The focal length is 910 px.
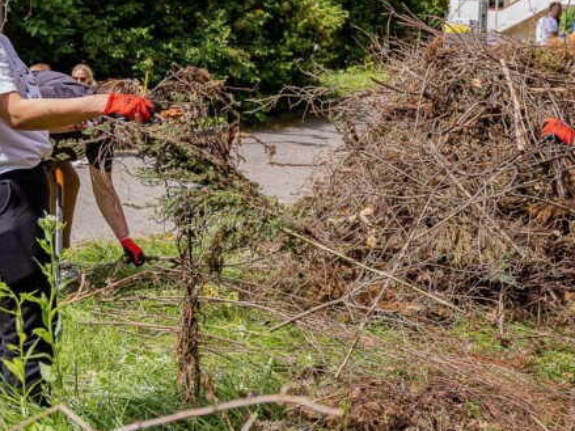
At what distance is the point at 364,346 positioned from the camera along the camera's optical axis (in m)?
4.08

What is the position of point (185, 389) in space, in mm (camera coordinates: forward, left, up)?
(3386, 371, -634)

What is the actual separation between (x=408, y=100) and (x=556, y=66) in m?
1.00

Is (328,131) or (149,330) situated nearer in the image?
(149,330)

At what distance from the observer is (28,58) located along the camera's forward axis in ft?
42.6

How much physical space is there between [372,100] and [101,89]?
186 cm

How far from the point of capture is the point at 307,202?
5976mm

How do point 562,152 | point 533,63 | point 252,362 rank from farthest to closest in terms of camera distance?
point 533,63 > point 562,152 > point 252,362

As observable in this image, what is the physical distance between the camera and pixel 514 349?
4.53m

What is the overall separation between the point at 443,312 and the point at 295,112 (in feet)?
39.2

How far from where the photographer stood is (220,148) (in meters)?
3.53

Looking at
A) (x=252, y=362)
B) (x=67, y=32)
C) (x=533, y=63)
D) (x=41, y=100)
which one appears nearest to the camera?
(x=41, y=100)

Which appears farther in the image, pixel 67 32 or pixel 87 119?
pixel 67 32

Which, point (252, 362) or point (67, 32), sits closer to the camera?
point (252, 362)

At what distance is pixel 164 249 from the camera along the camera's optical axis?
6.71 meters

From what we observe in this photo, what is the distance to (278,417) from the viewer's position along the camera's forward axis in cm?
336

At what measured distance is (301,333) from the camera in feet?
14.2

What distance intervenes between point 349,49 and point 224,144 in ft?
51.5

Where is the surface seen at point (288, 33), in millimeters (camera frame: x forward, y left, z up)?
(15519, -22, 3117)

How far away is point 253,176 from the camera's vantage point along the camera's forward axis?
437 inches

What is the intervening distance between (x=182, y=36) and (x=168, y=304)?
9776 millimetres

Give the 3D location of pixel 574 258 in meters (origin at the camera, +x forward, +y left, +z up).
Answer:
(4.99, -1.59, -0.24)

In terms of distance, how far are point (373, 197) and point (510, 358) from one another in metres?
1.38
